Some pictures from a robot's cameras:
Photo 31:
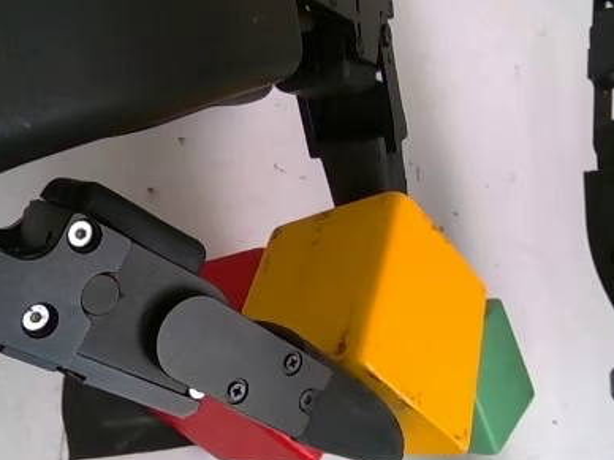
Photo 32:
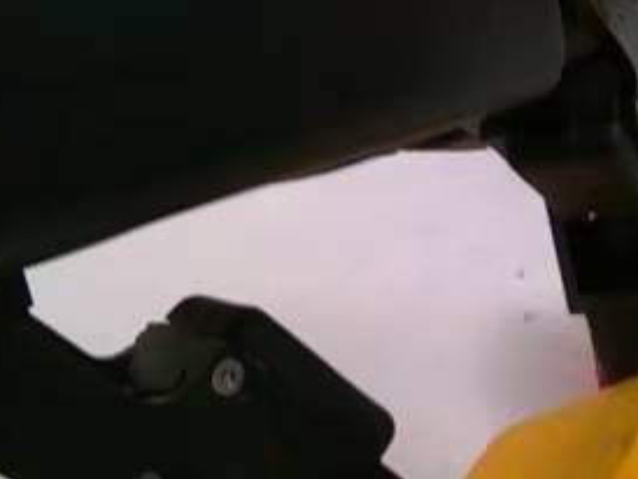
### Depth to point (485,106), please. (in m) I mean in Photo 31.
From the lens, point (485,106) is about 0.394m away.

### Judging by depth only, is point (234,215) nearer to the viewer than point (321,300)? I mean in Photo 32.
no

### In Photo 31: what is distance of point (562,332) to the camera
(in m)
In camera coordinates, point (562,332) has a depth of 0.424m.

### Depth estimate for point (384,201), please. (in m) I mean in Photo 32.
The camera is separated from point (384,201) by 0.361m.

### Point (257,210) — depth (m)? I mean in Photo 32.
From where the picture was taken, point (257,210) is about 0.375m away.

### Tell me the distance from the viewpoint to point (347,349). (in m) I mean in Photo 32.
Looking through the camera, point (347,349) is about 0.301m away.

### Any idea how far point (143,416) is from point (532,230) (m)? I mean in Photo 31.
Measured point to point, point (143,416) and point (532,230) are 0.297m apart.

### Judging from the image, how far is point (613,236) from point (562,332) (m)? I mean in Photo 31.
The 3D distance between point (613,236) and point (562,332) comes to 0.172m.

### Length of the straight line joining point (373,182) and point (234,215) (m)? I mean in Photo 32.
The actual distance between point (373,182) and point (234,215) is close to 0.057m.

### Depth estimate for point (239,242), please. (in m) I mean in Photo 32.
Relative to the camera, point (239,242) sits at a depth of 0.361m.

